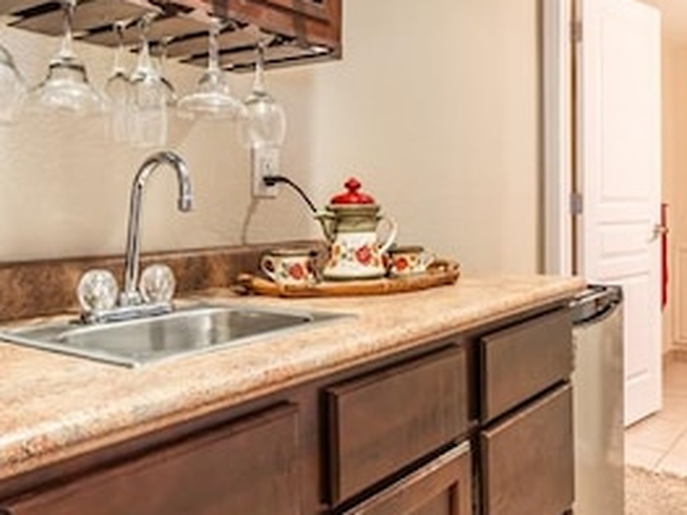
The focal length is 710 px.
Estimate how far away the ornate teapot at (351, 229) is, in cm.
166.4
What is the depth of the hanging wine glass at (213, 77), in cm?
134.5
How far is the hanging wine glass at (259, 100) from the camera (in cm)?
150.9
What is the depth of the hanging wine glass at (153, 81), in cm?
130.9
